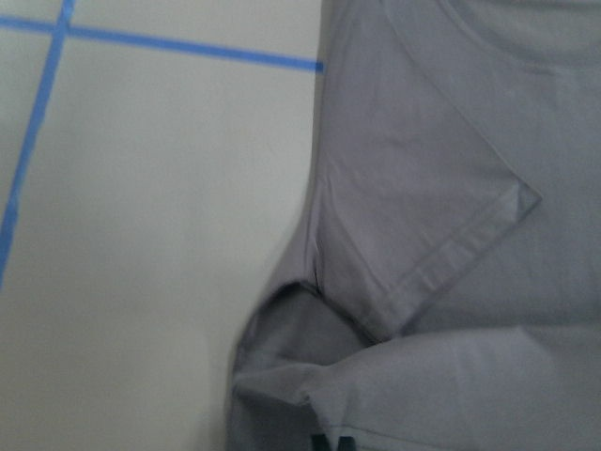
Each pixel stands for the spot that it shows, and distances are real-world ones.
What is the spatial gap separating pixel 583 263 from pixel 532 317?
0.06 metres

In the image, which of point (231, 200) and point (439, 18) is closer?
point (231, 200)

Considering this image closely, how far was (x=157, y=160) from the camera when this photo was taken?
33.0cm

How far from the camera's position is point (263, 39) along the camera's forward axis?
364 mm

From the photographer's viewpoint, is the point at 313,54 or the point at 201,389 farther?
the point at 313,54

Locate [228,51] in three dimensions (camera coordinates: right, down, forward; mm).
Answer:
(-59, -145, 359)

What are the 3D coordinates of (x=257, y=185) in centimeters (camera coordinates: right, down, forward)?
(-3.3, -3.2, 33.0)

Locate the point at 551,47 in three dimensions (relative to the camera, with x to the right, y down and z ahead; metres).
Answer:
(0.208, -0.150, 0.361)

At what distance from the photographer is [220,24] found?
0.37m

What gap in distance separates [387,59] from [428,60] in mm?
34

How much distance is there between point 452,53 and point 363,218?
0.532 feet

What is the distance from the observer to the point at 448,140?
33.5 centimetres

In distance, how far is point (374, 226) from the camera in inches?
12.31

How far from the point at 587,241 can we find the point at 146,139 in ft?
1.11

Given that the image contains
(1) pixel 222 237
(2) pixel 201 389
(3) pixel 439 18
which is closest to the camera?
(2) pixel 201 389

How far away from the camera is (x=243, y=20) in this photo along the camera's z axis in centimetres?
36.8

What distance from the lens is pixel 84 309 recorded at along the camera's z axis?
29.5 centimetres

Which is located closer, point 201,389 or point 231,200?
point 201,389

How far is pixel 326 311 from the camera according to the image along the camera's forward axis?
29.8 cm

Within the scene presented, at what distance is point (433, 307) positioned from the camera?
29.4 cm

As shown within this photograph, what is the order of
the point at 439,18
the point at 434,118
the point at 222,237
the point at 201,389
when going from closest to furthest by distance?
the point at 201,389 < the point at 222,237 < the point at 434,118 < the point at 439,18

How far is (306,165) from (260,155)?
36 mm

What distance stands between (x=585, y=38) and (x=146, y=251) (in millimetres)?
396
